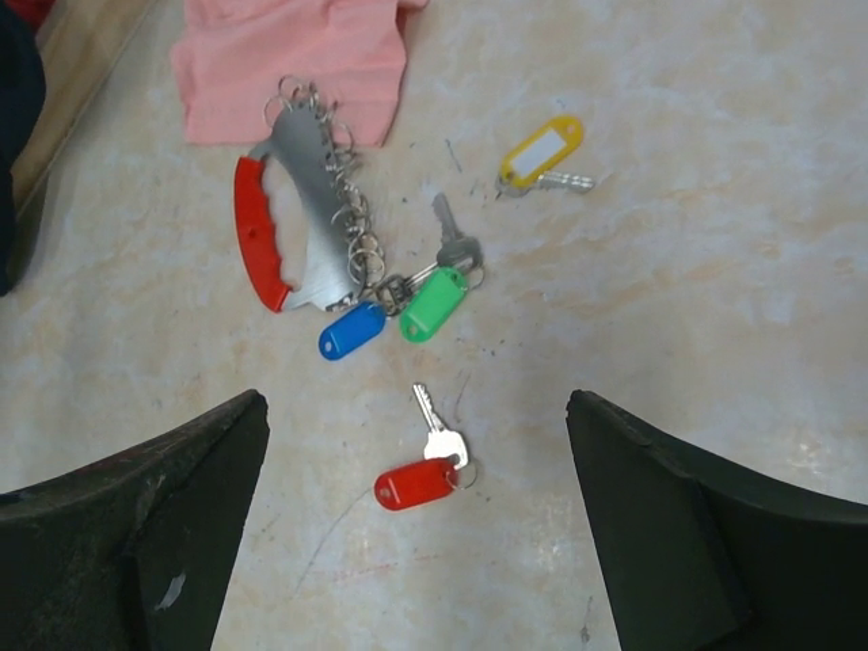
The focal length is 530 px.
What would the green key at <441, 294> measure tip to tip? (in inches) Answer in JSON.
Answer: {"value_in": 1.9}
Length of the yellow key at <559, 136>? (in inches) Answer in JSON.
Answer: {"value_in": 2.1}
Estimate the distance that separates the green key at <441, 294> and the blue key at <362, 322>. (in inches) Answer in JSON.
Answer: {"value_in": 2.1}
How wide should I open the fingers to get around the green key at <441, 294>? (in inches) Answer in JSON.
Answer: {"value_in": 0.8}
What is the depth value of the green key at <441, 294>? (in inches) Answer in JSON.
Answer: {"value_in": 11.6}
